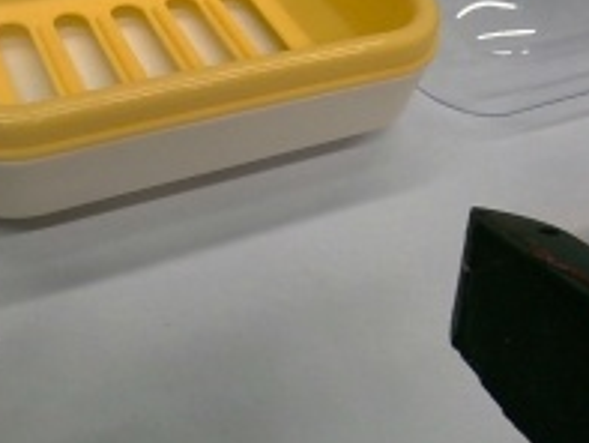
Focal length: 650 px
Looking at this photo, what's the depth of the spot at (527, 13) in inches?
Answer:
9.8
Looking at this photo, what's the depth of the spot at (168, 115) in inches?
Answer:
5.2
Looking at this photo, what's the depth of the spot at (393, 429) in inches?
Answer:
5.4
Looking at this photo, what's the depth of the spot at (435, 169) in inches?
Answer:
7.4
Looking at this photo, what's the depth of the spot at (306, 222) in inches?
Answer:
6.5
